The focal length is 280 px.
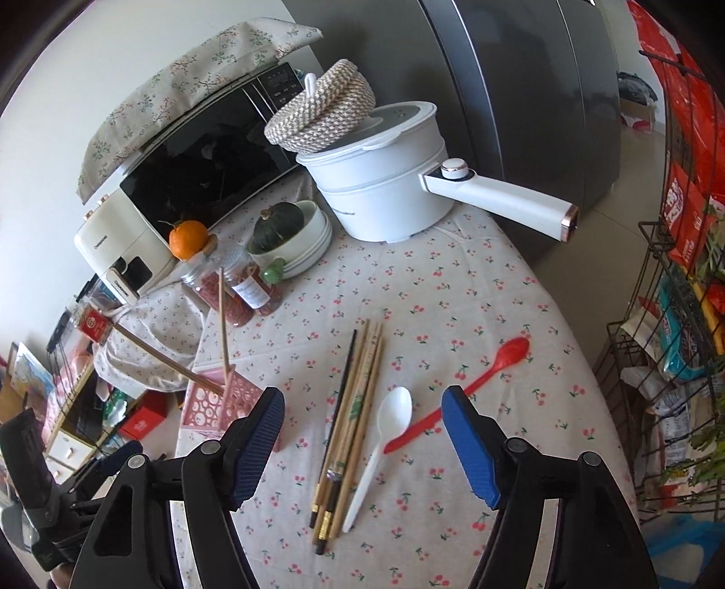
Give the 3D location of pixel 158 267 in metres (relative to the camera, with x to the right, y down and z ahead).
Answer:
(-0.539, -0.133, 0.578)

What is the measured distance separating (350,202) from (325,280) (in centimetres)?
13.6

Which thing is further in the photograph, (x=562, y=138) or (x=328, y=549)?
(x=562, y=138)

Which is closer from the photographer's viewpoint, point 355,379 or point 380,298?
point 355,379

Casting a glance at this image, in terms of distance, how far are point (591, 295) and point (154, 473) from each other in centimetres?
81.3

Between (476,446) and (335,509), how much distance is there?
0.731 ft

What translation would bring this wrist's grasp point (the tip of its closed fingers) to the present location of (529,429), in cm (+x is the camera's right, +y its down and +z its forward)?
(15.0, 6.5, 7.9)

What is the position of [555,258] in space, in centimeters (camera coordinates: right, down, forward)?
(53.8, -16.9, 63.9)

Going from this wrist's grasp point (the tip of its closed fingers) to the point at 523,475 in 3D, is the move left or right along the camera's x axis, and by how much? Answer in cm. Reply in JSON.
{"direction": "right", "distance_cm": 4.4}

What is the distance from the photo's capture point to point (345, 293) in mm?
416

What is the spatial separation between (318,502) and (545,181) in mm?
701

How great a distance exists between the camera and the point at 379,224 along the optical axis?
1.327ft

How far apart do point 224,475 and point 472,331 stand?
286mm

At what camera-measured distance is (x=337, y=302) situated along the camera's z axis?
41.2 cm

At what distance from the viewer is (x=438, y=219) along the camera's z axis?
1.346ft

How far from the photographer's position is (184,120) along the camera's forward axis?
36.6 centimetres

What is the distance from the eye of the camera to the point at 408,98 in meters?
0.46

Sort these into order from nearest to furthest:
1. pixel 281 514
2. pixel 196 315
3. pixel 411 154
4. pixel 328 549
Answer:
pixel 328 549 < pixel 281 514 < pixel 411 154 < pixel 196 315

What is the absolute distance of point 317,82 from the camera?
0.29 meters

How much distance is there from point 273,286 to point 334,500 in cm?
34.4

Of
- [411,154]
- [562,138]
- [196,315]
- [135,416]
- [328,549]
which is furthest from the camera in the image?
[135,416]

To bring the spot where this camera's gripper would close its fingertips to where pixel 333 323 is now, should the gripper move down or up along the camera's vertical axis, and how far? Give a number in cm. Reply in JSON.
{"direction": "up", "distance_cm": 3.0}

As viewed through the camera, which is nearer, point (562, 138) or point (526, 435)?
point (526, 435)

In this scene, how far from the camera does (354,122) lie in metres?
0.30

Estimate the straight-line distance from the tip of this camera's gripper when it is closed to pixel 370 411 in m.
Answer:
0.17

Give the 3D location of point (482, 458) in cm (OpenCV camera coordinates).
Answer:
(3.7, 4.4, 7.4)

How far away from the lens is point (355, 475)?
0.821ft
